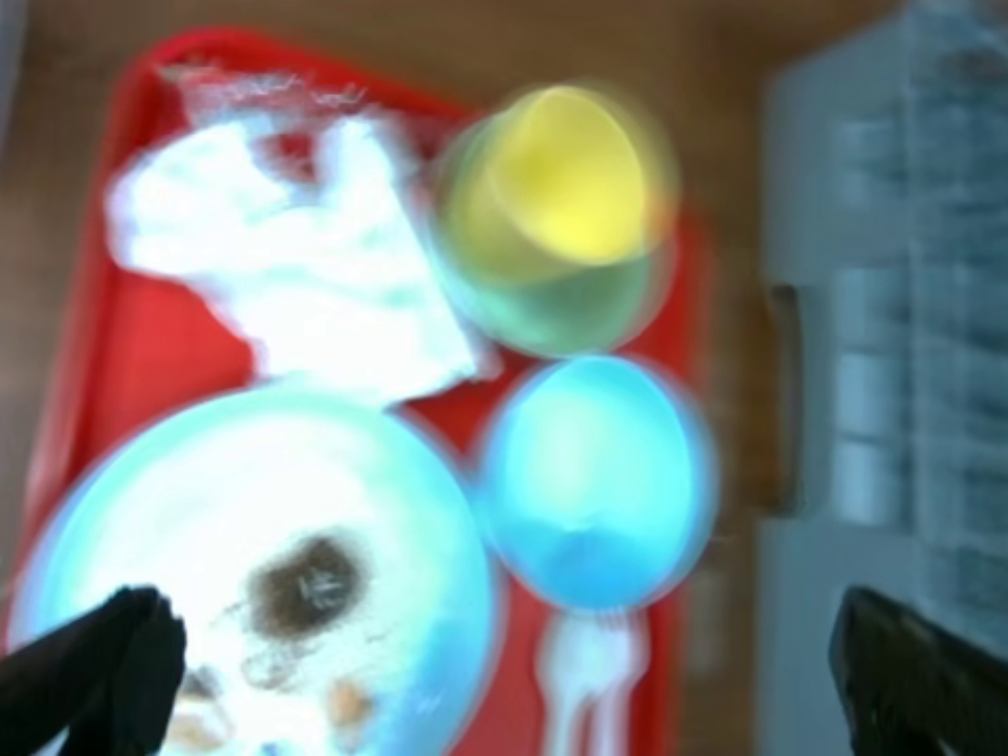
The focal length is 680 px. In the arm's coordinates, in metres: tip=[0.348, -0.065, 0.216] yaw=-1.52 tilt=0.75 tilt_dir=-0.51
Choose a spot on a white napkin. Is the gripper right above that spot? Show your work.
White napkin: pixel (303, 261)
Going straight down, the gripper lands at: (274, 531)
Offset right in the picture ≈ 0.002 m
Offset up in the picture ≈ 0.112 m
Picture right, in the arm's axes = (cos(yaw), sin(yaw)) = (cos(-1.52), sin(-1.52)) = (0.051, -0.999)
Picture up, in the arm's axes = (-sin(yaw), cos(yaw)) = (0.999, 0.051)
Move = offset right × picture right + offset up × picture up = 0.002 × (0.051, -0.999) + 0.112 × (0.999, 0.051) = (0.112, 0.004) m
New position = tip + move = (0.348, -0.065) + (0.112, 0.004) = (0.460, -0.061) m
Length of the move = √(0.112² + 0.004²) = 0.112 m
Lined up (within 0.02 m)? 0.112 ≥ 0.02, so no
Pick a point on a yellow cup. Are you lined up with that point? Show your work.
Yellow cup: pixel (559, 198)
Going straight down, the gripper lands at: (274, 531)
Offset right in the picture ≈ 0.096 m
Offset up in the picture ≈ 0.140 m
Picture right, in the arm's axes = (cos(yaw), sin(yaw)) = (cos(-1.52), sin(-1.52)) = (0.051, -0.999)
Picture up, in the arm's axes = (-sin(yaw), cos(yaw)) = (0.999, 0.051)
Move = offset right × picture right + offset up × picture up = 0.096 × (0.051, -0.999) + 0.140 × (0.999, 0.051) = (0.145, -0.089) m
New position = tip + move = (0.348, -0.065) + (0.145, -0.089) = (0.493, -0.154) m
Length of the move = √(0.145² + (-0.089)²) = 0.170 m
Lined up (within 0.02 m)? 0.170 ≥ 0.02, so no
